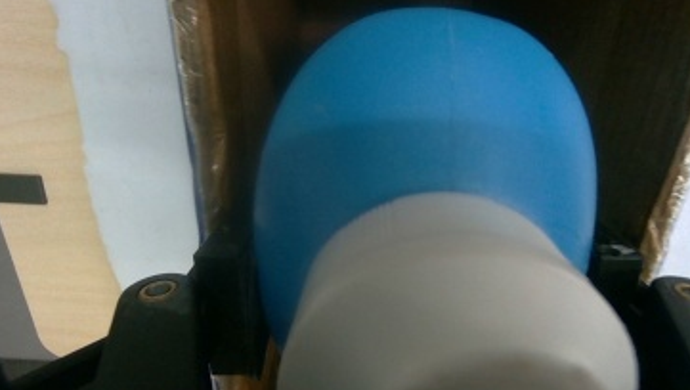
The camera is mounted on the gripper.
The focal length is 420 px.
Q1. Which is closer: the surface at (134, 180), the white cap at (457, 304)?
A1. white cap at (457, 304)

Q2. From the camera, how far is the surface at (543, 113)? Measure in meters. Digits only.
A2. 0.083

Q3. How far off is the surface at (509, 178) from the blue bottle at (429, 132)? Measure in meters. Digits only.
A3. 0.018

